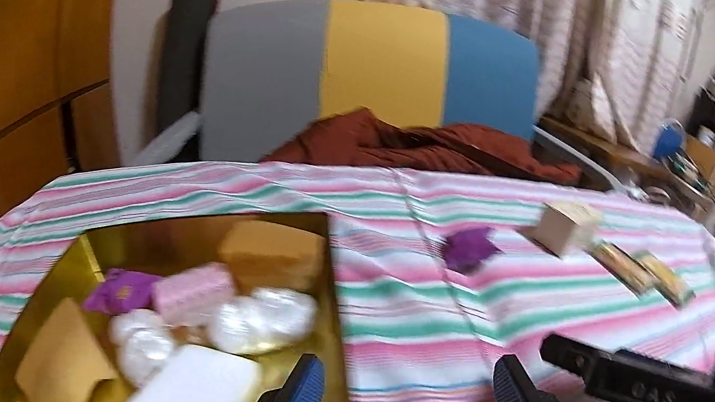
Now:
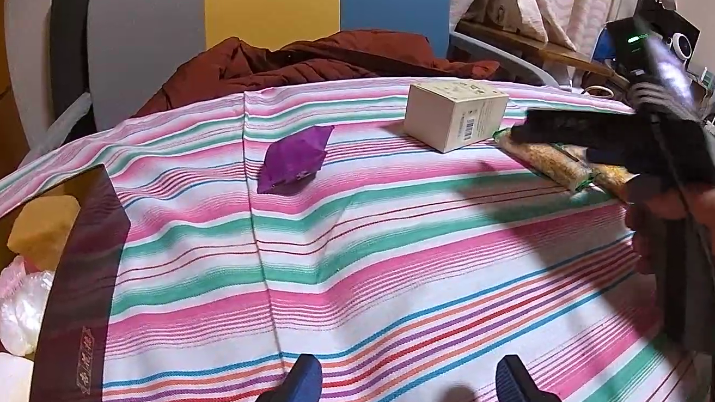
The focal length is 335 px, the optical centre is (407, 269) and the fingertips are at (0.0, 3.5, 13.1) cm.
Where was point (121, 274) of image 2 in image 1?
[341, 306]
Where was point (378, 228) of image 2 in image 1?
[535, 308]
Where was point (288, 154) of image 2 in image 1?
[472, 245]
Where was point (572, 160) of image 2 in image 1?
[642, 270]
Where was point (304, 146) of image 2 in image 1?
[485, 243]
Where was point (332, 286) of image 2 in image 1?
[514, 343]
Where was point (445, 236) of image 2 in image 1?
[575, 319]
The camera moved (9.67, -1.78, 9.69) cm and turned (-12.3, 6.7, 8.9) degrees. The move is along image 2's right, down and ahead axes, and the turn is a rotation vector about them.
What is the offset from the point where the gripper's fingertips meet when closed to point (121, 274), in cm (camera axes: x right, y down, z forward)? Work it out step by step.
Same point in image 1: (341, 306)
Lens distortion: too large to triangulate
Depth: about 15.3 cm
Right of the camera: about -17.9 cm
Down from the camera: about 0.3 cm
Offset = (right, down, depth) - fingertips = (-17.9, 0.3, 15.3) - (0.0, 3.5, 13.1) = (-17.9, -3.2, 2.2) cm
Is that point where the fingertips would close? no
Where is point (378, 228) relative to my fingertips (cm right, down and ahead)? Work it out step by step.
Same point in image 1: (535, 308)
Lens distortion: too large to triangulate
Depth: about 19.7 cm
Right of the camera = (x - centre x) * depth / focal length = (378 - 407) * 19.7 / 335 = -1.7 cm
Down from the camera = (y - centre y) * depth / focal length = (228 - 269) * 19.7 / 335 = -2.4 cm
Offset = (right, down, depth) - fingertips = (-1.7, -2.4, 19.7) - (0.0, 3.5, 13.1) = (-1.7, -5.9, 6.6) cm
Is that point where the fingertips would close? no
